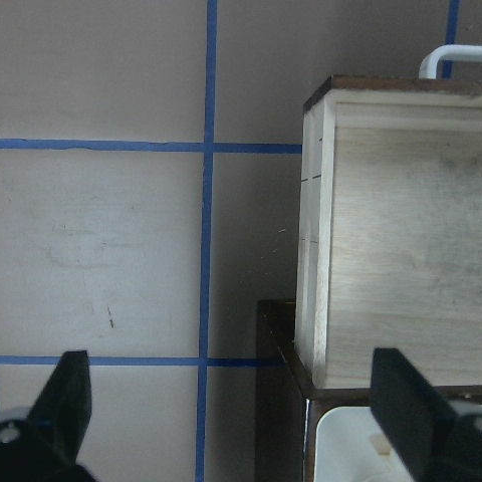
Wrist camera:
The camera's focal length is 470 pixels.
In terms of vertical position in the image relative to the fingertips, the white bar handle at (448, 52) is further up.
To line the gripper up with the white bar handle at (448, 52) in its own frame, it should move 6.6 in right and 5.3 in up.
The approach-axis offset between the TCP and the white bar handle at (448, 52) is 8.6 in.
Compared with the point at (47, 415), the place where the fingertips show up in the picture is higher.
